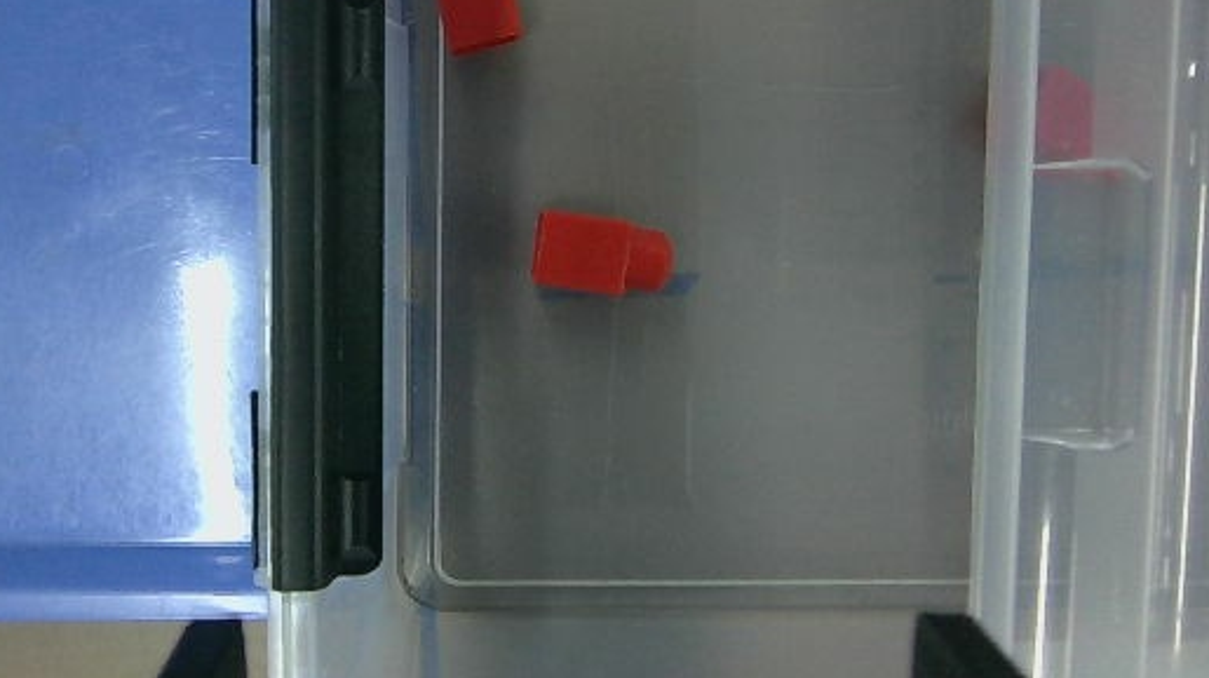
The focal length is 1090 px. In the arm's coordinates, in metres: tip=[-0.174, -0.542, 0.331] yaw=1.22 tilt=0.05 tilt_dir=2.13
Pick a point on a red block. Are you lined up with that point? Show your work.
Red block: at (585, 254)
Where the gripper would land: (509, 315)
Gap right in the picture ≈ 0.030 m
Gap up in the picture ≈ 0.030 m
Picture right, in the arm's axes = (cos(yaw), sin(yaw)) = (cos(1.22), sin(1.22)) = (0.344, 0.939)
Picture up, in the arm's axes = (-sin(yaw), cos(yaw)) = (-0.939, 0.344)
Move = gap right * picture right + gap up * picture up = 0.030 * (0.344, 0.939) + 0.030 * (-0.939, 0.344) = (-0.018, 0.038) m
New position = tip + move = (-0.174, -0.542) + (-0.018, 0.038) = (-0.192, -0.504) m
Length of the move = sqrt((-0.018)^2 + 0.038^2) = 0.042 m
Lined up (within 0.02 m)? 0.042 >= 0.02, so no
